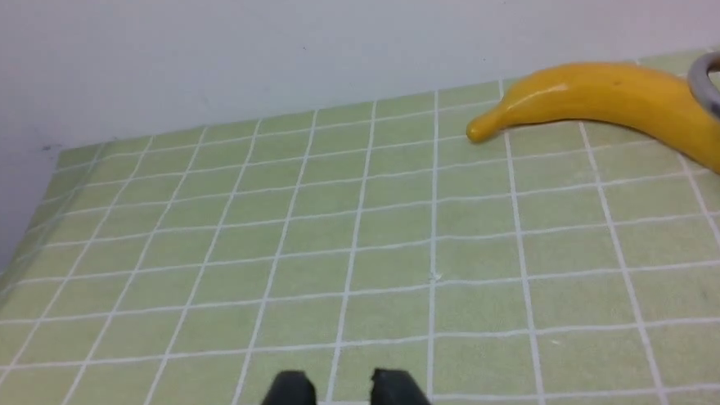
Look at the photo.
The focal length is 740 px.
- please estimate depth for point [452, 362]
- roughly 0.327 meters
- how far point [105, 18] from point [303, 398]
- roughly 0.475 meters
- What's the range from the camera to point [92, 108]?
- roughly 0.558 meters
